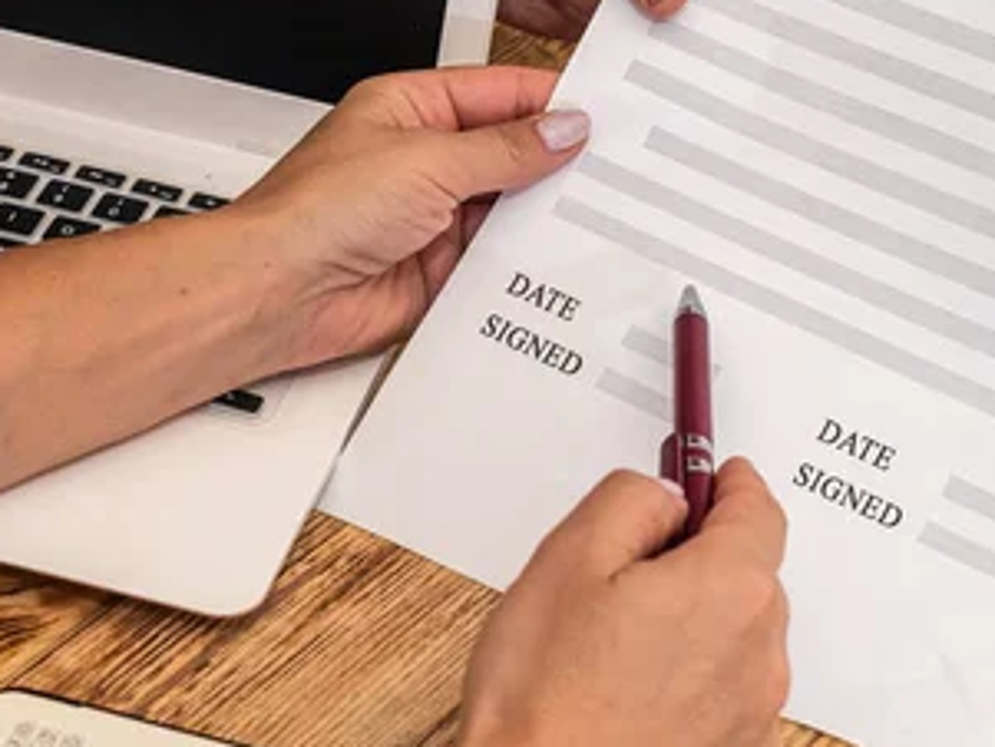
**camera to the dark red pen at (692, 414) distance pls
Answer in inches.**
33.5

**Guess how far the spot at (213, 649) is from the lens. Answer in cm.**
85.2

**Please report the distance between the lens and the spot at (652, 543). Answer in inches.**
31.8

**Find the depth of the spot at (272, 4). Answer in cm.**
97.4

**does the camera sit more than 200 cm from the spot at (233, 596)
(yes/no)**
No.

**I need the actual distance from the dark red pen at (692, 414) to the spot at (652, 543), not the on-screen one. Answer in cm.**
5.9

